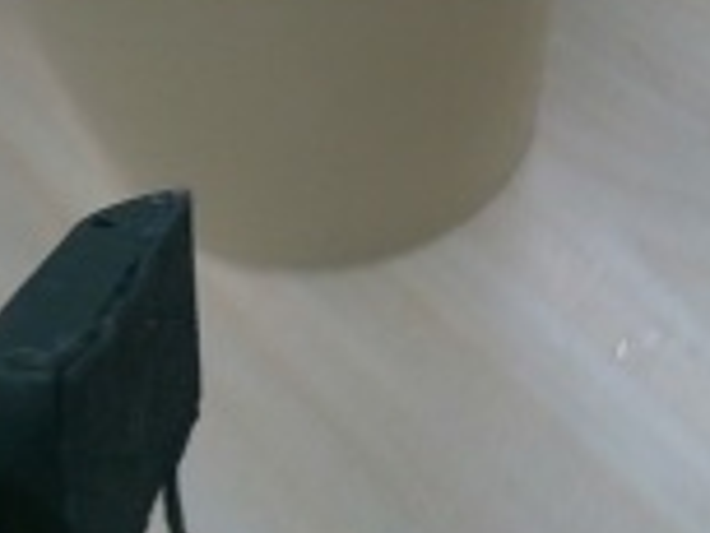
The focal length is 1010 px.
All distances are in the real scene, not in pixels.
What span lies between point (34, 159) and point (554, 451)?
0.565 feet

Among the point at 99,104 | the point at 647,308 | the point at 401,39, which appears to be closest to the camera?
the point at 401,39

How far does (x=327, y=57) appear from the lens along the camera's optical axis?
20.2 cm

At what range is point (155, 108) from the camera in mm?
225

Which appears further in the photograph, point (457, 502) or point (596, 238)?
point (596, 238)

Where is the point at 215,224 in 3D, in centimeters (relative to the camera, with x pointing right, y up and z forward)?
(-3.5, 1.1, 26.1)

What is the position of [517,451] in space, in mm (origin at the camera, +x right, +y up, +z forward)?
(39, -44, 242)

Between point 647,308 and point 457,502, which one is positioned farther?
point 647,308

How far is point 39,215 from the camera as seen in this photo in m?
0.290

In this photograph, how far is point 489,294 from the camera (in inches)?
10.46

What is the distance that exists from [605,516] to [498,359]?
46 mm

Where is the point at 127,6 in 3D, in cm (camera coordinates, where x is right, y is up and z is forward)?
(-4.4, 5.1, 19.5)

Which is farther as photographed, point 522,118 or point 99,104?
point 522,118

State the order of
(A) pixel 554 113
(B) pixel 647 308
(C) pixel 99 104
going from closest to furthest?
(C) pixel 99 104, (B) pixel 647 308, (A) pixel 554 113

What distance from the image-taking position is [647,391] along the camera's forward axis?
248 millimetres

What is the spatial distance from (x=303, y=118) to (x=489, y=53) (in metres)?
0.044

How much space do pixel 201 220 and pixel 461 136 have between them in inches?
2.77

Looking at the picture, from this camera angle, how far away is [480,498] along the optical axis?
9.31 inches

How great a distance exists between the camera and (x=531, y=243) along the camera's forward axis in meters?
0.273

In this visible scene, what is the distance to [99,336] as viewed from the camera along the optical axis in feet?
0.255

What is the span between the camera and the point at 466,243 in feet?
0.901

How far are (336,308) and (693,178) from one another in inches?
4.27

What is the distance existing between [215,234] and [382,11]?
0.301 ft
